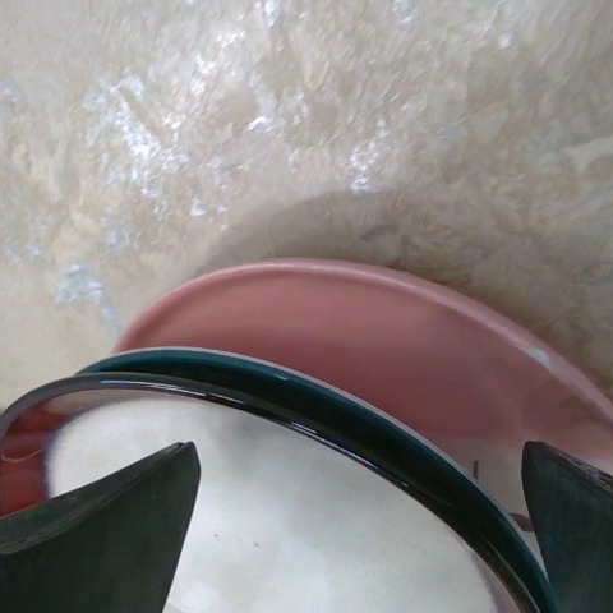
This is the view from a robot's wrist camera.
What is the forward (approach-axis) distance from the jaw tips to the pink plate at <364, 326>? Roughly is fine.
3 cm
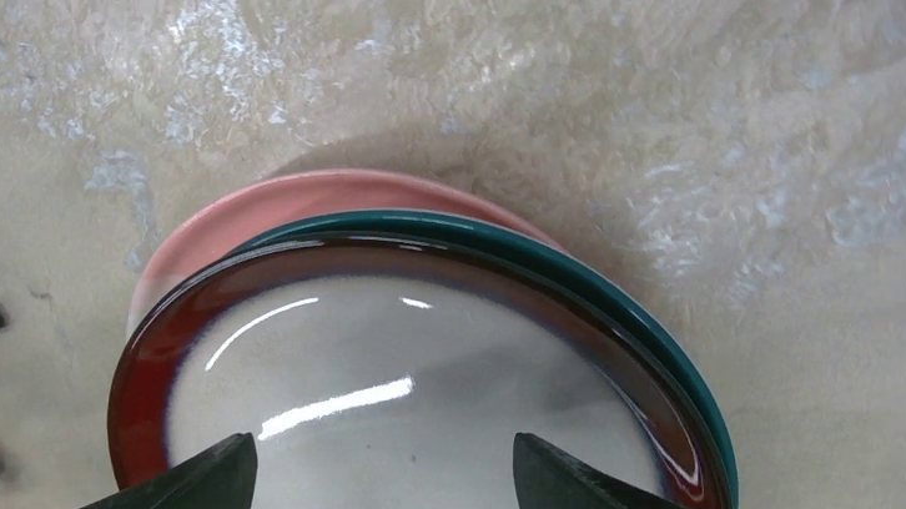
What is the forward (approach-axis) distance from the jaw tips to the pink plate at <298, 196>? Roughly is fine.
7 cm
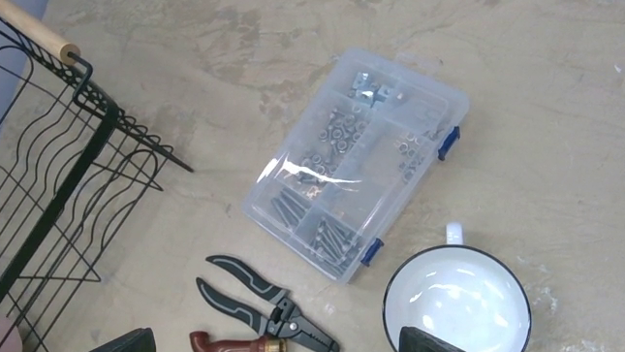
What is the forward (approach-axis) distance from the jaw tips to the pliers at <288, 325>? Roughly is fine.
16 cm
